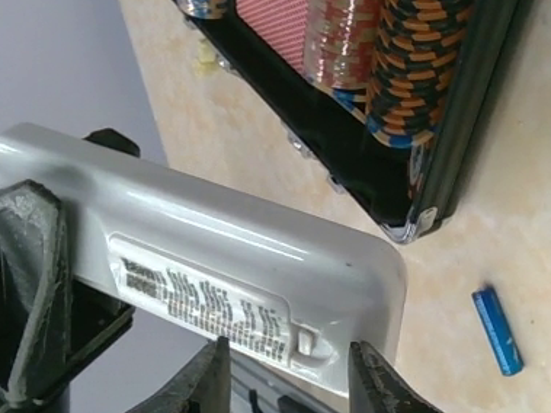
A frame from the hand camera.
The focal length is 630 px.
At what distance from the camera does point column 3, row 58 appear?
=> about 0.685 m
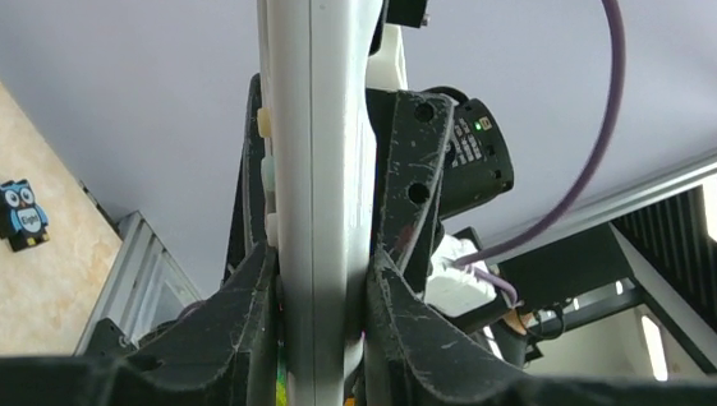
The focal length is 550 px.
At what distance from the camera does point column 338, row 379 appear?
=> about 0.130 m
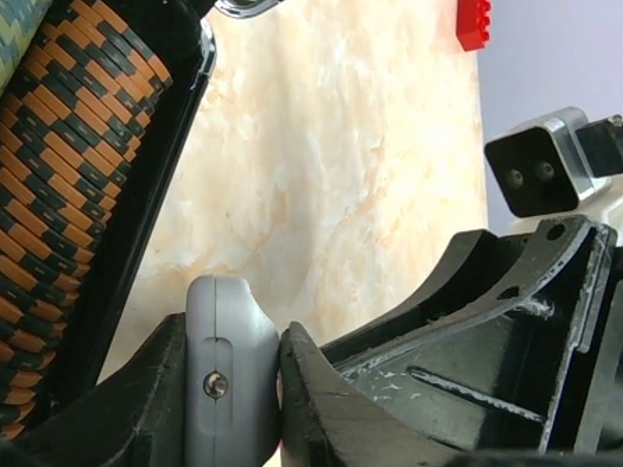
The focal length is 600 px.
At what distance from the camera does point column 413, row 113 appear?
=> about 0.487 m
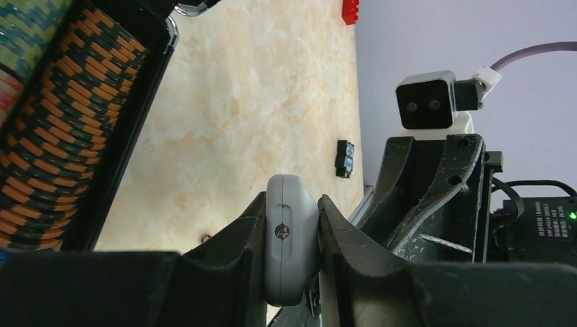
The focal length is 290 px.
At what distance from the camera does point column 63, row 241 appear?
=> about 0.153 m
